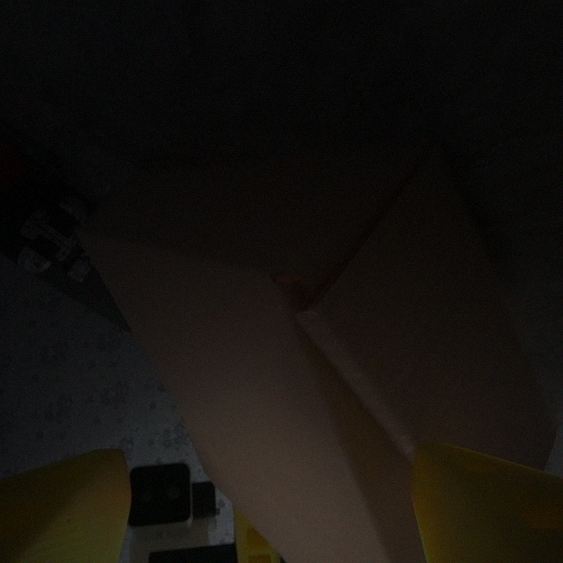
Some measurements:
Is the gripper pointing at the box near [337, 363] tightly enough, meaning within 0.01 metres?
No.
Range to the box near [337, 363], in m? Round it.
About 0.08 metres.
